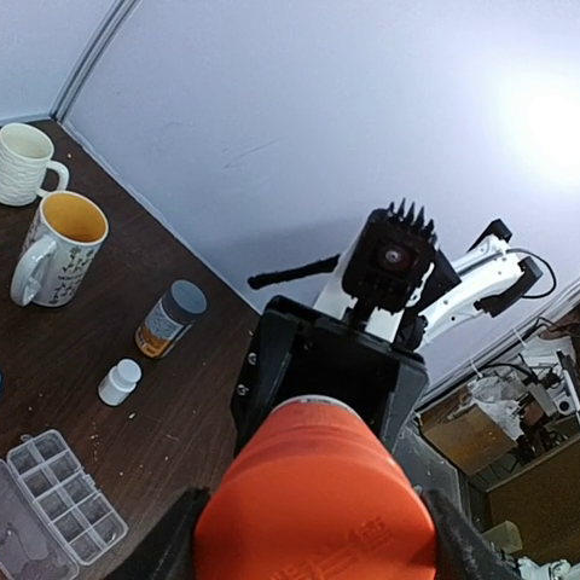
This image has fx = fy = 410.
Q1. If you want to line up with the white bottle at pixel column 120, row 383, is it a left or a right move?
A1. left

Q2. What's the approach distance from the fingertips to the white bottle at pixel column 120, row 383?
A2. 0.268 m

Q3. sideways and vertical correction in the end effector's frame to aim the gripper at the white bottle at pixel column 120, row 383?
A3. 0.210 m to the left, 0.161 m down

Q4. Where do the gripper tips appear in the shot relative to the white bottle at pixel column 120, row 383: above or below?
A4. below

